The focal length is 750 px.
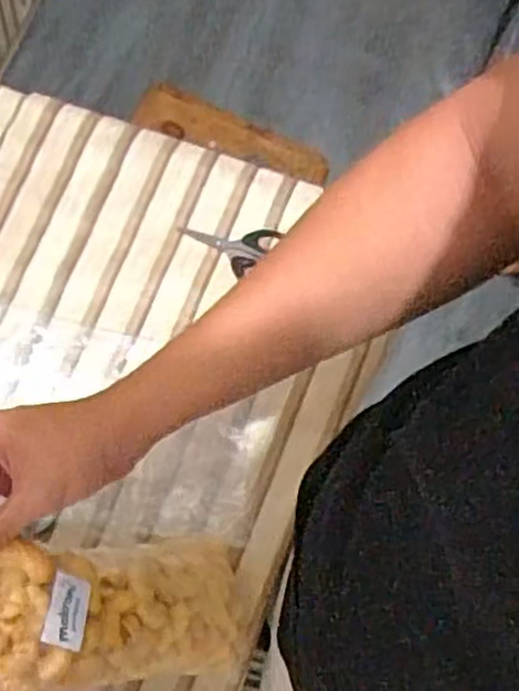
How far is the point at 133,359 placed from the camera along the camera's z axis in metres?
0.713

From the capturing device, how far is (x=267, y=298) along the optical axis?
1.512ft

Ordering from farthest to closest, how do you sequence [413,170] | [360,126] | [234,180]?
[360,126] → [234,180] → [413,170]

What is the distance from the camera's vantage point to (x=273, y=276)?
0.465 m

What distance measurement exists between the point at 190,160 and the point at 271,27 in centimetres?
126.6

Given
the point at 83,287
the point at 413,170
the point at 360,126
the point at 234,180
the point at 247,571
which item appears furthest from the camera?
the point at 360,126

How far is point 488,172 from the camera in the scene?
17.02 inches

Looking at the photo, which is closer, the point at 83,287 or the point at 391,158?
the point at 391,158

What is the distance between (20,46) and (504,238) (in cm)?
148.4

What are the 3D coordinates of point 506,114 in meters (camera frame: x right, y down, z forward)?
(0.114, -0.106, 0.422)

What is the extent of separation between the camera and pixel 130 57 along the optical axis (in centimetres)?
183.4

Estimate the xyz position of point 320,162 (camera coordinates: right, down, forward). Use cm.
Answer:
(8.1, -26.7, 127.7)

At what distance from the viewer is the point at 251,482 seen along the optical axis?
692 millimetres

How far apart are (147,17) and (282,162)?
82.7cm

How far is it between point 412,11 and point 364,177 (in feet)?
5.649

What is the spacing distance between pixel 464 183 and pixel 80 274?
417 mm

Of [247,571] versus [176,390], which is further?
[247,571]

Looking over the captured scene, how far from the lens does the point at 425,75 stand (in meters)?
2.045

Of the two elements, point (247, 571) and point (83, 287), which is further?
point (83, 287)

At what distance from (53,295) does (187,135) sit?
582mm

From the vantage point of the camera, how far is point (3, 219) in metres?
0.752

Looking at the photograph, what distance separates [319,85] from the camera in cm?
198.4

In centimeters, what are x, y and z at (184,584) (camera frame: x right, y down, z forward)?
(-5.5, 17.7, 53.7)
